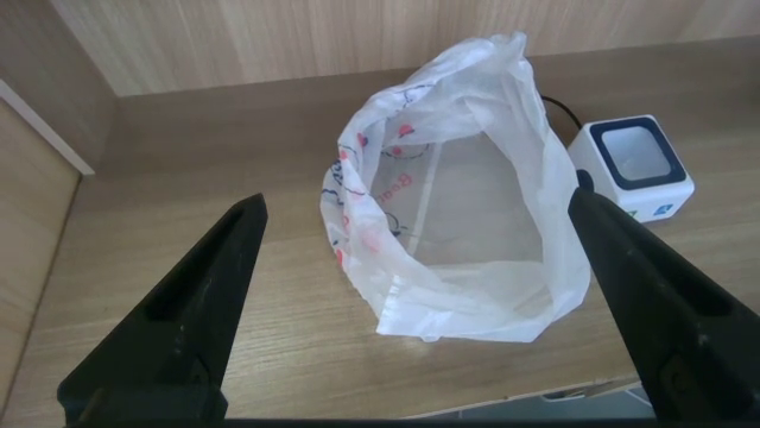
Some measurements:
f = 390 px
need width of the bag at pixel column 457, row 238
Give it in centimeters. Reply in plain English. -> Edge to edge, the bag at pixel column 457, row 238 spans 24.0 centimeters.
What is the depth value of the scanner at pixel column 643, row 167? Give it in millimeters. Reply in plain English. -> The depth of the scanner at pixel column 643, row 167 is 415 millimeters.
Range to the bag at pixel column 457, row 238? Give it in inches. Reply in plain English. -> The bag at pixel column 457, row 238 has a depth from the camera of 16.8 inches.
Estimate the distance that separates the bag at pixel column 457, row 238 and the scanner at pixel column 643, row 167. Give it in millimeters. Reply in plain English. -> A string stretched from the bag at pixel column 457, row 238 to the scanner at pixel column 643, row 167 would measure 212 millimeters.
